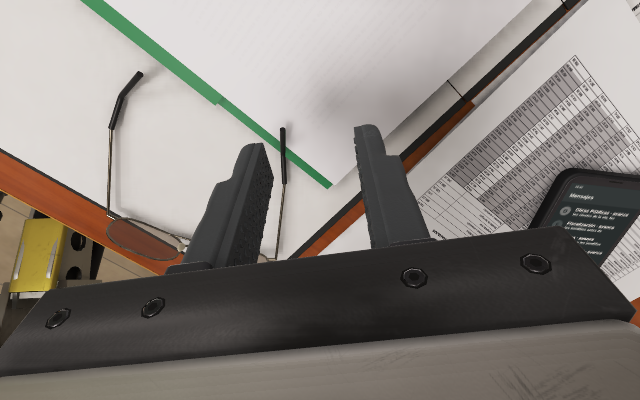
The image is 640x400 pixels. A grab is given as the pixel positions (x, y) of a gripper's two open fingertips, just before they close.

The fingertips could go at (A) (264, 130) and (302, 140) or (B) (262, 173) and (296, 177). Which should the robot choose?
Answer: A

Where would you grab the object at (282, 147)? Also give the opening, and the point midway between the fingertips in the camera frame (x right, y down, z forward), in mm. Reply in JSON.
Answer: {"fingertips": [[265, 134], [301, 139]], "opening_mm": 26, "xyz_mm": [-26, -45, 236]}

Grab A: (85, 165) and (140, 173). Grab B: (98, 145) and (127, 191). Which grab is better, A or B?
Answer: A

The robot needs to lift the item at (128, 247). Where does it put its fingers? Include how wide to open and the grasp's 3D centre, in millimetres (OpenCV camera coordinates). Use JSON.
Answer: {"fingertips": [[94, 162], [134, 163]], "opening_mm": 30, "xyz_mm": [-156, -28, 251]}

